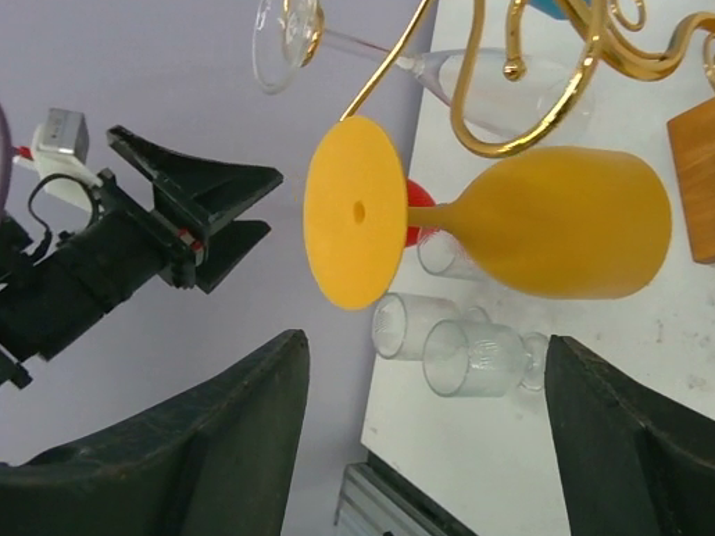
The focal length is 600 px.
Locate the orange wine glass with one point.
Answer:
(561,220)

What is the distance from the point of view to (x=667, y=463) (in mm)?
69

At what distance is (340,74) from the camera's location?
776 millimetres

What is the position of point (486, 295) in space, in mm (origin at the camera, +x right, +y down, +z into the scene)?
(143, 30, 653)

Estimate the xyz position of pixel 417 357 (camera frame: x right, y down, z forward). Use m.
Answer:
(0.061, 0.090, 0.606)

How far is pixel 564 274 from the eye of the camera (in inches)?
10.68

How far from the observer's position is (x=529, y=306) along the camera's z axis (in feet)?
1.95

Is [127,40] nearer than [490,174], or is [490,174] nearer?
[490,174]

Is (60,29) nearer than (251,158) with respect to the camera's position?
Yes

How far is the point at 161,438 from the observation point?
0.08 metres

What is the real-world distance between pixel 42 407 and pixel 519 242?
0.60 metres

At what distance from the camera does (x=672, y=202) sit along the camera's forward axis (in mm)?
465

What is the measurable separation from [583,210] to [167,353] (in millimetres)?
576

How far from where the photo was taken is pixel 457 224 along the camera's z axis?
10.45 inches

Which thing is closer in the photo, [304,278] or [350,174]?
[350,174]

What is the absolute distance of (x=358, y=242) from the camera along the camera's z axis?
240 millimetres

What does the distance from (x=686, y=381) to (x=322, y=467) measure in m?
0.55

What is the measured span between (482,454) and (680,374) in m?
0.25
